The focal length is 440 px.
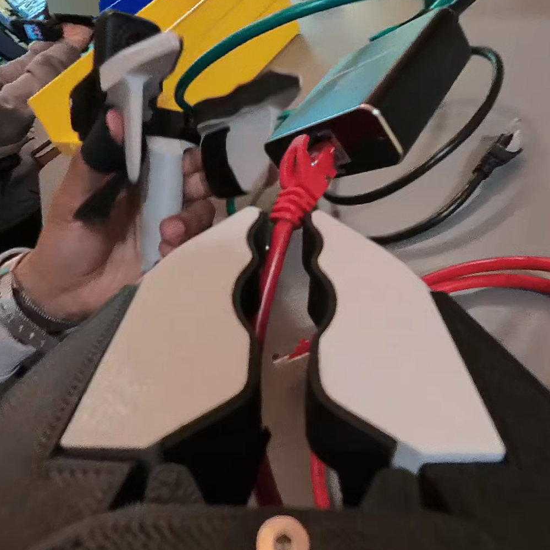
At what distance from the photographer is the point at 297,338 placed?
24.0cm

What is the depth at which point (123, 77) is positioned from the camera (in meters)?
0.195

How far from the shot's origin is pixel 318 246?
0.111m

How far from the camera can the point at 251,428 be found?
80 millimetres

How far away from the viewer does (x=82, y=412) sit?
2.83 inches

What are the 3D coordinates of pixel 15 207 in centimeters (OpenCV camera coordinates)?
(-63.7, -17.4, 110.0)

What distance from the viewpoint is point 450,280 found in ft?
0.662

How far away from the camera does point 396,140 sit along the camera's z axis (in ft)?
0.427

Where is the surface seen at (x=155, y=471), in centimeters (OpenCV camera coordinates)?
(-1.6, 2.7, 6.4)

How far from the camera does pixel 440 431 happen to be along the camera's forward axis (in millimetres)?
69

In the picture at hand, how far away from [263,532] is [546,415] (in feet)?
0.158

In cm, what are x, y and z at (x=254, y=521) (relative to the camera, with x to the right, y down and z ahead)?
(-0.2, 2.9, 5.5)

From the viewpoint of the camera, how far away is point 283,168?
13.9cm
